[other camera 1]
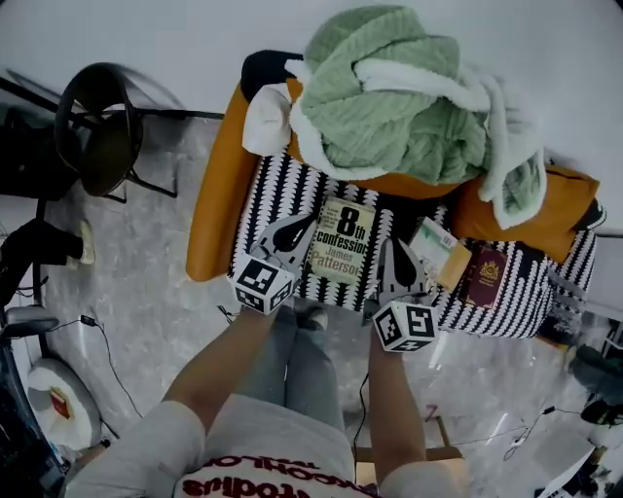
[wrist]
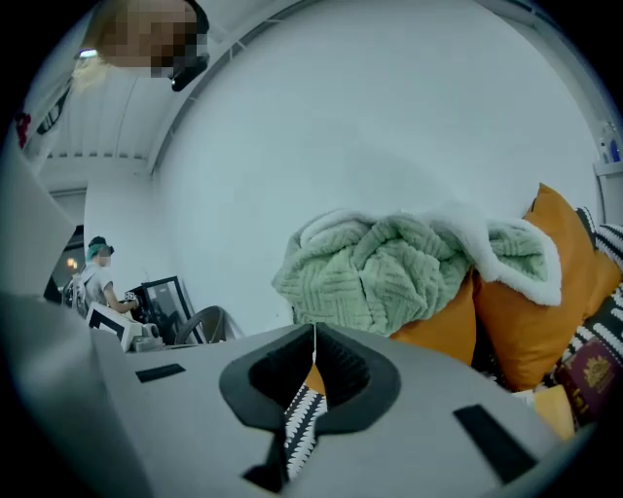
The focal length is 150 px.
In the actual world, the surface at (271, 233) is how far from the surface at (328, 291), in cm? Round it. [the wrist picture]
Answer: 46
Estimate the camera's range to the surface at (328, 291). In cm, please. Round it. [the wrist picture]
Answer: 30
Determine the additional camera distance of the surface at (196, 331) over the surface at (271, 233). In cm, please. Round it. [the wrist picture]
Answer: 57
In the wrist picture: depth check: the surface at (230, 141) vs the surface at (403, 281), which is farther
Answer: surface at (230, 141)
